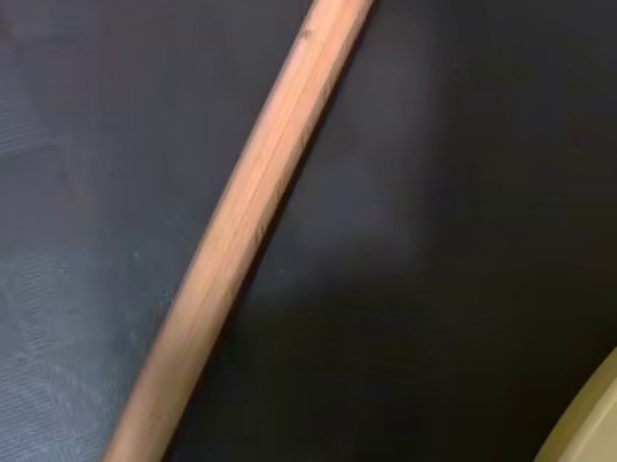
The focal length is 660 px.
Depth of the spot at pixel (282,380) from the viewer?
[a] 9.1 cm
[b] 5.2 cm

[a]

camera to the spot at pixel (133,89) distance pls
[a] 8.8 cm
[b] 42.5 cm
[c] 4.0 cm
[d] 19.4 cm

[a]

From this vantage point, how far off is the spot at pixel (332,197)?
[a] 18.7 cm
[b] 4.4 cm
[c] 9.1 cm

[c]

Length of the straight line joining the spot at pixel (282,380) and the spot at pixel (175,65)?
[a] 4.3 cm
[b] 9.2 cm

[a]

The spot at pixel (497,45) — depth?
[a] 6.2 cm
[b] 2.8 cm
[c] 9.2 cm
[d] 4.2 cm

[c]

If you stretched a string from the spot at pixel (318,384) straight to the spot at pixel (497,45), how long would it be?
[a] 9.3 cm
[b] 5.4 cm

[b]

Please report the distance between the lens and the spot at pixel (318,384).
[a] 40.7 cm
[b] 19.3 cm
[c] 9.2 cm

[c]

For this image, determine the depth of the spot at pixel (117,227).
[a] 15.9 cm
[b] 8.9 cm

[b]

